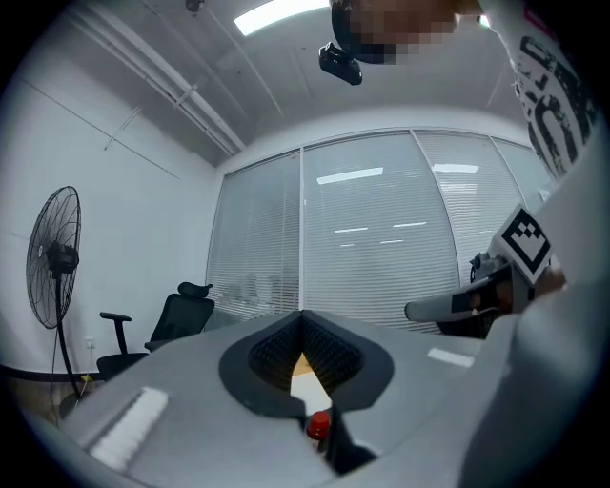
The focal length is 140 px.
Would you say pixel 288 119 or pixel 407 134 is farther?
pixel 288 119

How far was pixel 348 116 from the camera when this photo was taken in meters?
1.28

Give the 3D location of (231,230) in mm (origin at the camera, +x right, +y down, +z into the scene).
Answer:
(-746, -124, 1392)

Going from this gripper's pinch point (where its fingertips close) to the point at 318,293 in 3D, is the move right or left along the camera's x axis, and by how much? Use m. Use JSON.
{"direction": "right", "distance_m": 0.102}

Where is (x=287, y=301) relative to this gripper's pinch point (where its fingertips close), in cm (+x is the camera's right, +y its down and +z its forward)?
(-12.7, 39.5, 91.8)

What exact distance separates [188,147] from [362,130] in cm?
211.7

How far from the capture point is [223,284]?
126.4cm

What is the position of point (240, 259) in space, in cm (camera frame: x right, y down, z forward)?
(-57.8, 16.3, 126.1)

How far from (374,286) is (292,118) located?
7.114ft

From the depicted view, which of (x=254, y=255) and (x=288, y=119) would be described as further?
(x=288, y=119)

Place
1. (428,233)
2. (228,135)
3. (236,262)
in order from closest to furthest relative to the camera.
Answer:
(428,233)
(236,262)
(228,135)

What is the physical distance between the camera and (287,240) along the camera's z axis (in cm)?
115.4

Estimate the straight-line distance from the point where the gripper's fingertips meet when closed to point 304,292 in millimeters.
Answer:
941

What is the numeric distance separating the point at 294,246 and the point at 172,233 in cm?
128.3

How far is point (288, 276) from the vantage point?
107.3 centimetres

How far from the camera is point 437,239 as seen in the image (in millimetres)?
784

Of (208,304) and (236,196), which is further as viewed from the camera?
(236,196)

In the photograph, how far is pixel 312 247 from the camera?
107.2cm

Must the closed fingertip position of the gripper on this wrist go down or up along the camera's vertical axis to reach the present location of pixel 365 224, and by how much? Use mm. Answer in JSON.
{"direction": "up", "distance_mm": 181}

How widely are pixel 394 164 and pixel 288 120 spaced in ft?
4.90

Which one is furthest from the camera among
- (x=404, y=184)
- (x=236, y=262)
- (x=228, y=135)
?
(x=228, y=135)

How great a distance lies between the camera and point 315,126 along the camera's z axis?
1.39m

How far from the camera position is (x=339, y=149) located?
1.22m

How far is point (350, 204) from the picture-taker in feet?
3.47

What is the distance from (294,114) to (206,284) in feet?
7.88

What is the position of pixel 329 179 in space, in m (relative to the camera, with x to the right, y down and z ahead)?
(0.225, -0.540, 1.169)

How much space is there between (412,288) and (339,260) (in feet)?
1.72
